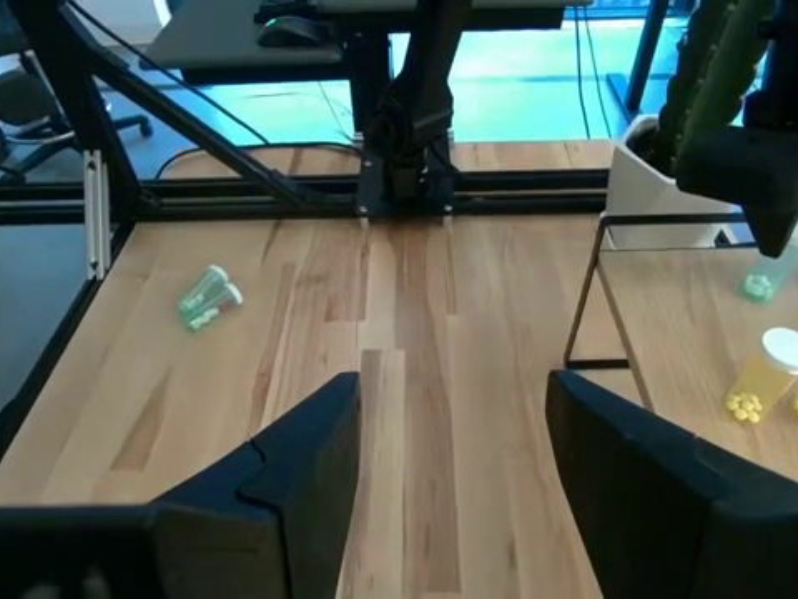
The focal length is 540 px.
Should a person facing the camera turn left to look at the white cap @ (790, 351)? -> yes
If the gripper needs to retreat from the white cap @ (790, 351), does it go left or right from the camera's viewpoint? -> left
